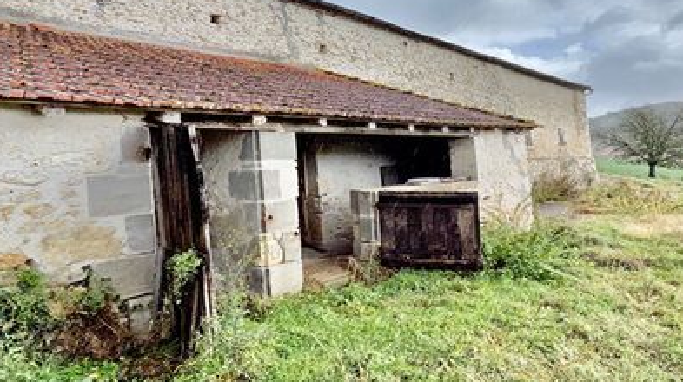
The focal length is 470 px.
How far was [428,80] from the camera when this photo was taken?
1444 cm

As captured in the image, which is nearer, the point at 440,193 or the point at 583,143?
the point at 440,193

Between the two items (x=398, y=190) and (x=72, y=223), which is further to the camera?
(x=398, y=190)

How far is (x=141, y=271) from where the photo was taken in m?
5.19

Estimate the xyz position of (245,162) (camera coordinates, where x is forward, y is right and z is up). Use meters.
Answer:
(5.77, -1.05, 0.37)

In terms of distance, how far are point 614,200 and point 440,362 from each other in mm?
12209

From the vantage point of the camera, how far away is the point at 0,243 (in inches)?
176

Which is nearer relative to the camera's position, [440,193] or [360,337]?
[360,337]

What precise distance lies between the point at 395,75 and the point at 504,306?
9690 millimetres

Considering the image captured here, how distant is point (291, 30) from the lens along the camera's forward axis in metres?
10.9

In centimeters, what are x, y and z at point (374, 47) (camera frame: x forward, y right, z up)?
(1282, 101, 403)

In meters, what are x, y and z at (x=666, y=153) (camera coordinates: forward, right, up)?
(22.04, 16.84, 1.92)

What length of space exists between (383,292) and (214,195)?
244 cm

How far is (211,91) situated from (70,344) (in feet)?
9.80

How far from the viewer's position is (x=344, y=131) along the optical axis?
6.61 meters

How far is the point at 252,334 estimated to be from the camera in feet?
14.4

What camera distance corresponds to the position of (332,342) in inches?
168

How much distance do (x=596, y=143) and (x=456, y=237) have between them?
80.3ft

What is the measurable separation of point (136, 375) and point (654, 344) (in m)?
4.21

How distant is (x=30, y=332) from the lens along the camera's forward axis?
166 inches

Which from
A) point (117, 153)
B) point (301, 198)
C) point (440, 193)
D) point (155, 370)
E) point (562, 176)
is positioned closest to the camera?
point (155, 370)

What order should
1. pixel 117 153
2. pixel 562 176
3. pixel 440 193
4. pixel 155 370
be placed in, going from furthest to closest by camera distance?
1. pixel 562 176
2. pixel 440 193
3. pixel 117 153
4. pixel 155 370

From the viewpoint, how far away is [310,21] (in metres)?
11.3
